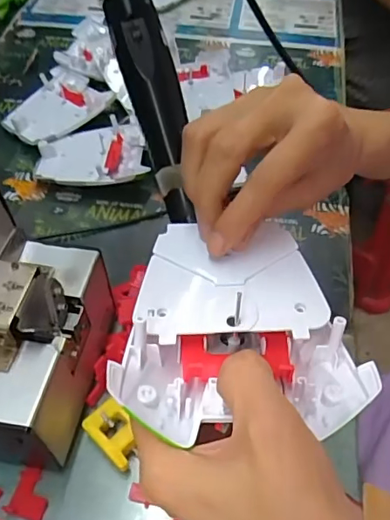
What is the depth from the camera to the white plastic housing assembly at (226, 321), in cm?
21.8
